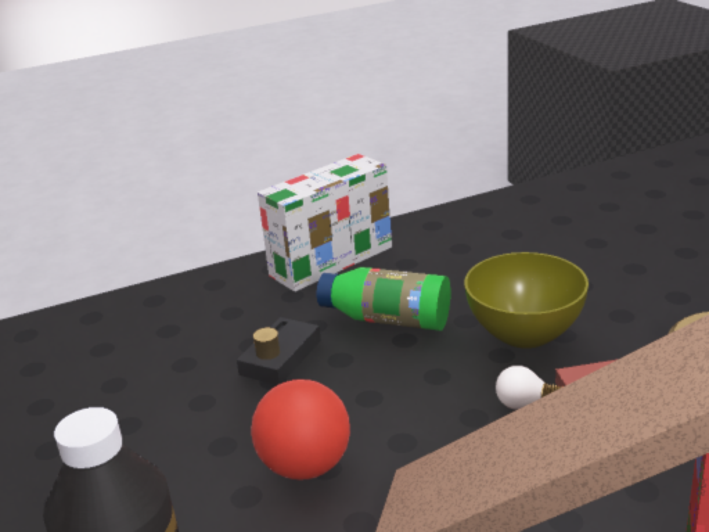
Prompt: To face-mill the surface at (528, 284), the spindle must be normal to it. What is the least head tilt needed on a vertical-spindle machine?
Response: 61 degrees.

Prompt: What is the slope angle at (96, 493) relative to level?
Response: 59 degrees.

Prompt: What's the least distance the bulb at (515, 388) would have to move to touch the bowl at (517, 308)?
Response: 3.7 centimetres.

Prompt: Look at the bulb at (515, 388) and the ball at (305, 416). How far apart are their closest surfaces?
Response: 11.6 centimetres.

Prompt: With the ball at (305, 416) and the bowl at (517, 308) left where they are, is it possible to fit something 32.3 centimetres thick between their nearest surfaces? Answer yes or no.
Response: No.

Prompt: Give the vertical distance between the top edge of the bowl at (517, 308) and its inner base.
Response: 4.8 centimetres.

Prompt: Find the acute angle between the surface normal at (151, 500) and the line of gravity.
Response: 59 degrees.

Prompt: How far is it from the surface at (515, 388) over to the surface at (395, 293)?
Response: 14.6 centimetres.

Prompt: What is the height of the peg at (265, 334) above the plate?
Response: 1.8 centimetres.

